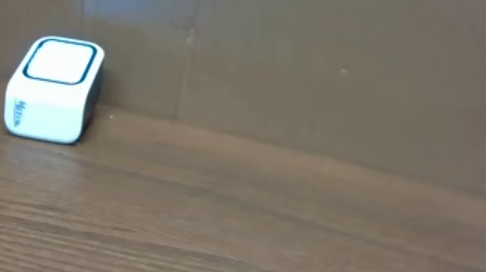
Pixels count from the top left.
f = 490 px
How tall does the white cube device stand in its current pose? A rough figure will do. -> around 87 mm
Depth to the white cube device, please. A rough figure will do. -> around 530 mm
